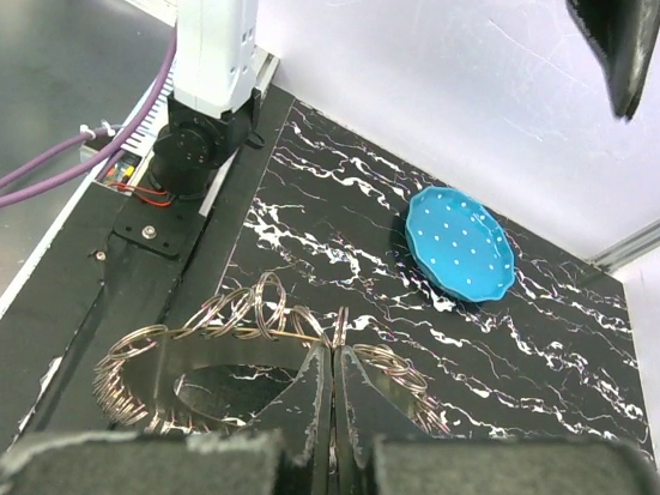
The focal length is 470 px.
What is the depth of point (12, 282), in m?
0.420
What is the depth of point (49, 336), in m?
0.413
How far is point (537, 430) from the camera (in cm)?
62.8
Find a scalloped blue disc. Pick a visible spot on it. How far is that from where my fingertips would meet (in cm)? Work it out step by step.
Where the fingertips would meet: pixel (332, 354), depth: about 14.9 cm
Scalloped blue disc: pixel (459, 245), depth: about 70.9 cm
Forward = object depth - fingertip depth = 70.9 - 14.9 = 56.0 cm
Right of the fingertips: about 18.6 cm
Down from the fingertips: about -9.1 cm
Distance = sqrt(forward^2 + right^2 + down^2) = sqrt(56.0^2 + 18.6^2 + (-9.1)^2) = 59.7 cm
